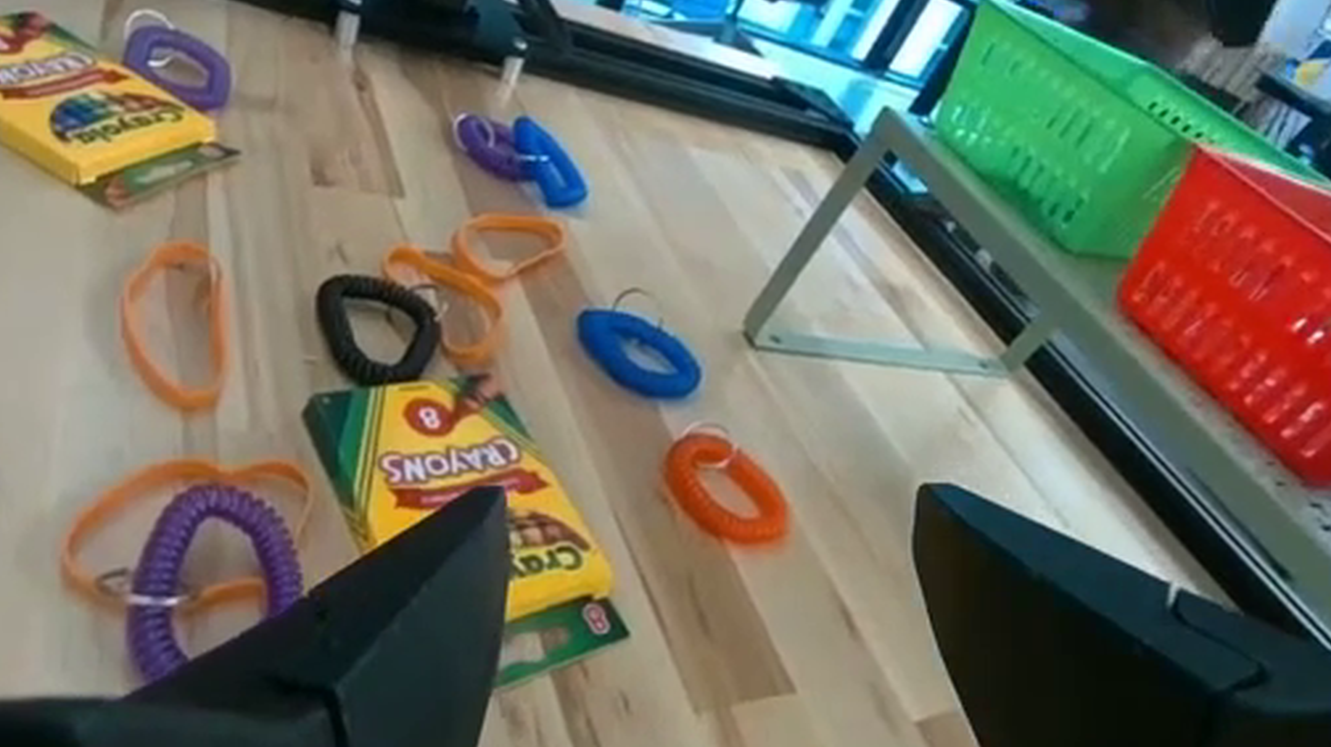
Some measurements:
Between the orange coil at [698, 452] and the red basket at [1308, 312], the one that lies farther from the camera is the orange coil.
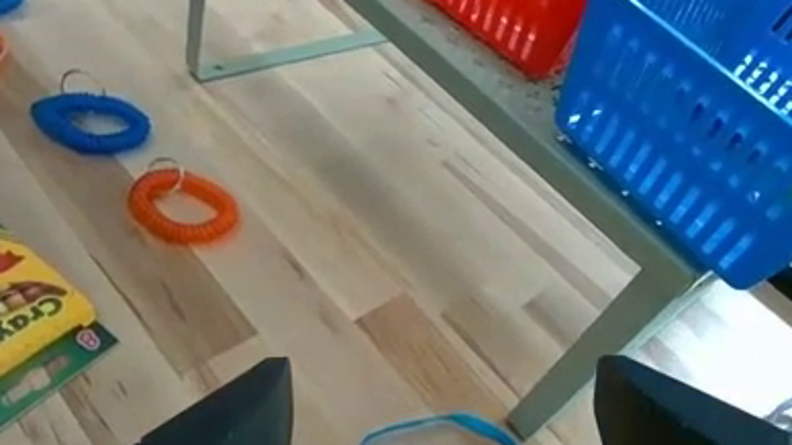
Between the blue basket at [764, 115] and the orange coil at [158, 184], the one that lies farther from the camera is the orange coil.
